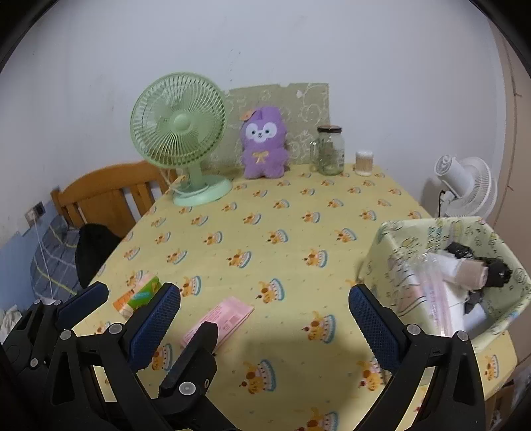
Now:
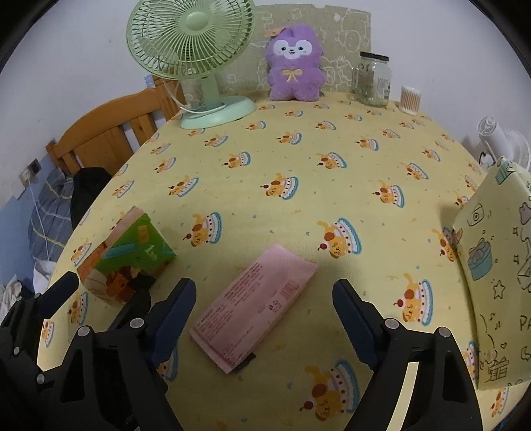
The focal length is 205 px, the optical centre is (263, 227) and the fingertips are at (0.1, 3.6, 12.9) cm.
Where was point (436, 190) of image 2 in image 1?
[360, 248]
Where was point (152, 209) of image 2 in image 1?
[155, 271]
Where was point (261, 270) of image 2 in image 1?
[220, 309]
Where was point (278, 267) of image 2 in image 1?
[230, 308]
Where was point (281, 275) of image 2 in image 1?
[231, 311]
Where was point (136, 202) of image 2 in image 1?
[143, 265]
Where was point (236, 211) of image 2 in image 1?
[210, 275]
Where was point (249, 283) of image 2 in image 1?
[213, 316]
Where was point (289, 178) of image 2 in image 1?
[245, 252]
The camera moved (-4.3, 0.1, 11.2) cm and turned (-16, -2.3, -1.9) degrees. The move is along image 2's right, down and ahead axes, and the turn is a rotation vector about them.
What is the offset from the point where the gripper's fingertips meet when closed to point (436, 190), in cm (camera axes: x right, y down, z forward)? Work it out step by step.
In image 1: (360, 248)
Lens distortion: too large to triangulate
Depth ≈ 18.0 cm
Right of the camera ≈ 21.1 cm
Down from the camera ≈ -4.5 cm
From the fingertips = (right, down, depth) − fingertips = (21.1, -4.5, 18.0) − (0.1, 3.6, 12.9) = (21.0, -8.1, 5.1) cm
Is that point where the fingertips would close? no
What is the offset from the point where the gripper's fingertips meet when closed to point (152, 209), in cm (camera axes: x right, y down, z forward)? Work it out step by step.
In image 1: (155, 271)
Lens distortion: too large to triangulate
Depth ≈ 20.9 cm
Right of the camera ≈ -12.8 cm
Down from the camera ≈ -2.0 cm
From the fingertips = (right, down, depth) − fingertips = (-12.8, -2.0, 20.9) − (0.1, 3.6, 12.9) = (-12.9, -5.6, 8.0) cm
Is that point where the fingertips would close? no
